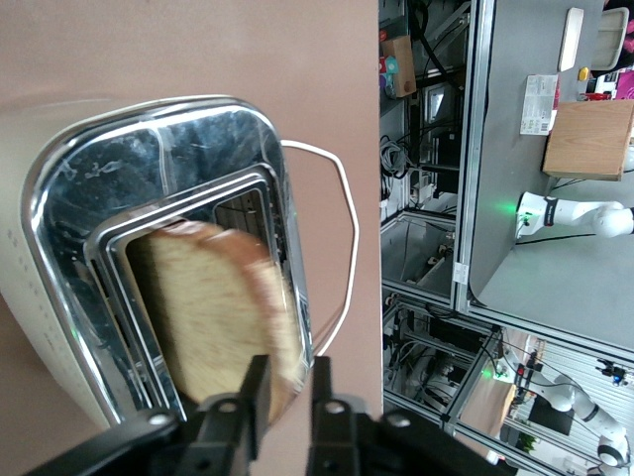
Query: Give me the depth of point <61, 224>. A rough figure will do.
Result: Around 16 cm
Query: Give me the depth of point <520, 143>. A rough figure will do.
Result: Around 154 cm
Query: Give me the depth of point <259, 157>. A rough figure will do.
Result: Around 23 cm
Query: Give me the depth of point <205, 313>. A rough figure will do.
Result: Around 19 cm
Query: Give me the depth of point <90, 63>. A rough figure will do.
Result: Around 31 cm
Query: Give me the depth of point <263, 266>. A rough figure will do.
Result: Around 18 cm
